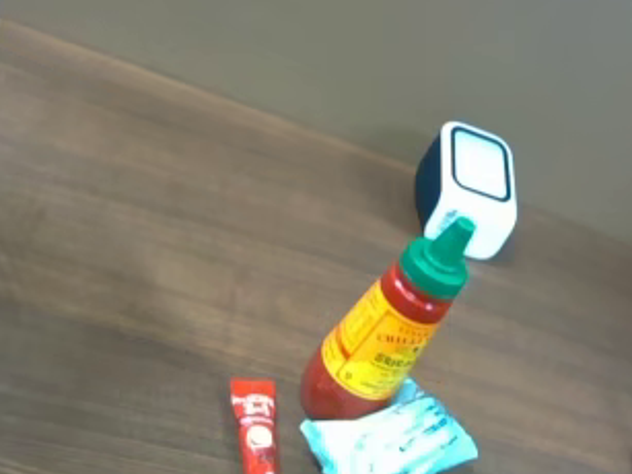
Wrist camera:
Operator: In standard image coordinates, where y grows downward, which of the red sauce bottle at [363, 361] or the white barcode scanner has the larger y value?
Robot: the red sauce bottle
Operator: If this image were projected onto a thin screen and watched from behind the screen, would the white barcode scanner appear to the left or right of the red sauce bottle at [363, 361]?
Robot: left
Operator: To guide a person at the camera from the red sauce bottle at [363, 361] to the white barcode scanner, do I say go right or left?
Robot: right
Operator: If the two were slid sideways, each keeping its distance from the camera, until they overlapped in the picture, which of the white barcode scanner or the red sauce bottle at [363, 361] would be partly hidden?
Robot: the white barcode scanner
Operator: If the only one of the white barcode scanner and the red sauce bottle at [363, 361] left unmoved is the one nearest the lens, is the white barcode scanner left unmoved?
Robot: no
